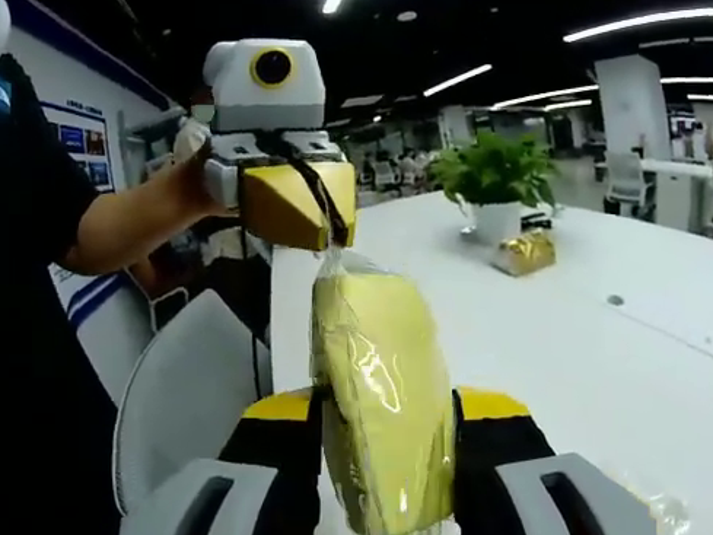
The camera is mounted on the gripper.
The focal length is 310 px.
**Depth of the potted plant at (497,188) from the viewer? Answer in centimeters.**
The potted plant at (497,188) sits about 72.0cm away.

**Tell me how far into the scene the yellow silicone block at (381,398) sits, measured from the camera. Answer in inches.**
I'd say 3.1in.

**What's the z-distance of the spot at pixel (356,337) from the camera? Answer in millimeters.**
Roughly 87mm from the viewpoint.

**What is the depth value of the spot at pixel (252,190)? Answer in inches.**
Somewhere near 4.5in.

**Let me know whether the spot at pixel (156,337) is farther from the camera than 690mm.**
no

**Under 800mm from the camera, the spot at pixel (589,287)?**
yes

